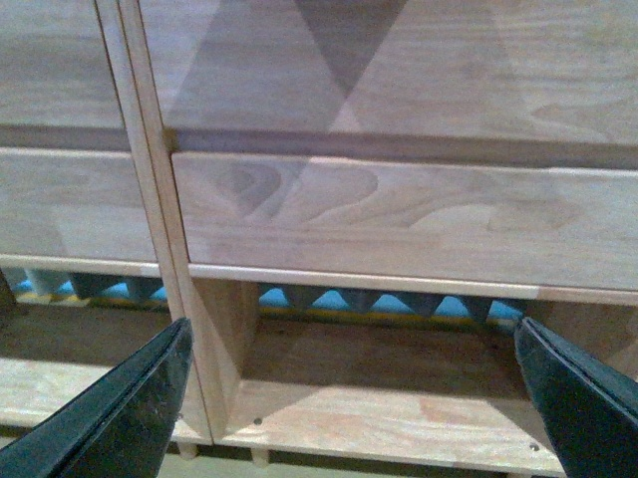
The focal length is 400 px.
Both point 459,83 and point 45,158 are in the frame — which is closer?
point 459,83

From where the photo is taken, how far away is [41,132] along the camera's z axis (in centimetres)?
39.8

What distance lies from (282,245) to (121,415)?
1.228 ft

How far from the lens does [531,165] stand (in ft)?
1.204

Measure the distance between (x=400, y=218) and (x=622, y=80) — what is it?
0.215m

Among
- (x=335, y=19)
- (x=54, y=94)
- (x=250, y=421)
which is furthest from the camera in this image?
(x=250, y=421)

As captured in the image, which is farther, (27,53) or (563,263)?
(563,263)

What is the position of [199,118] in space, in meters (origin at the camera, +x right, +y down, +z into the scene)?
(-0.112, -0.118, 0.370)

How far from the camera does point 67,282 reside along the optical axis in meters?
0.796

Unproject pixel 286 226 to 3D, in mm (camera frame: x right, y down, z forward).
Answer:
(-35, -18, 429)

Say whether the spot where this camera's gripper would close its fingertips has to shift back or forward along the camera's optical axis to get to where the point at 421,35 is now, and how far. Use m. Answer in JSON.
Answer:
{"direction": "forward", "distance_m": 0.215}

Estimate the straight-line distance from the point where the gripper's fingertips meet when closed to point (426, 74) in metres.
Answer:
0.295

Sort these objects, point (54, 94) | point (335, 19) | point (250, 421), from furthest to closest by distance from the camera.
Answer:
1. point (250, 421)
2. point (54, 94)
3. point (335, 19)

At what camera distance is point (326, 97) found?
0.347 m

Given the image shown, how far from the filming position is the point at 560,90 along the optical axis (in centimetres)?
32.7

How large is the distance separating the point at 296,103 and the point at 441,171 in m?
0.149

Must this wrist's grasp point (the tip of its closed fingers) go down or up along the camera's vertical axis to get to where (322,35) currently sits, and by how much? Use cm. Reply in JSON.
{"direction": "up", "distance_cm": 19.3}

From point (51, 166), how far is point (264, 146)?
236 millimetres

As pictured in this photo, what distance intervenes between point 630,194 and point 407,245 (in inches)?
8.42

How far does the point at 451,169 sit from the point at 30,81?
40.5 cm

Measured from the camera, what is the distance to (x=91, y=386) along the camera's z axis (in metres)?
0.075

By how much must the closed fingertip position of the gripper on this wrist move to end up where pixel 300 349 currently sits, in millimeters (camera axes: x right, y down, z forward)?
(-44, 187, 687)

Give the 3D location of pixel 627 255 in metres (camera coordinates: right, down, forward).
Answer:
(0.323, 0.013, 0.411)

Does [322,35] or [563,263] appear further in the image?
[563,263]

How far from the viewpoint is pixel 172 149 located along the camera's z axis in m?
0.395

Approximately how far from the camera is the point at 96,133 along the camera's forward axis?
0.392 meters

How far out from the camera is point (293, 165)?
0.388 metres
